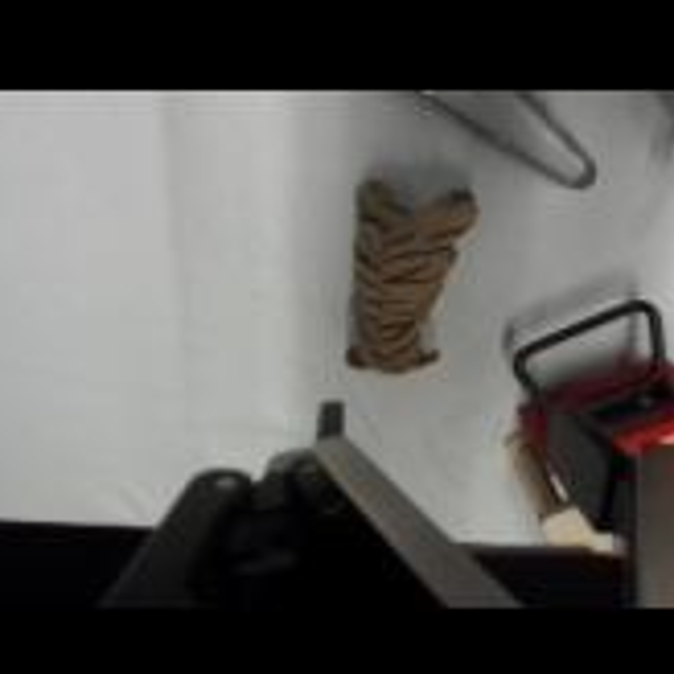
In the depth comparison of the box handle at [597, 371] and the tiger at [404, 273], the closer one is the tiger.
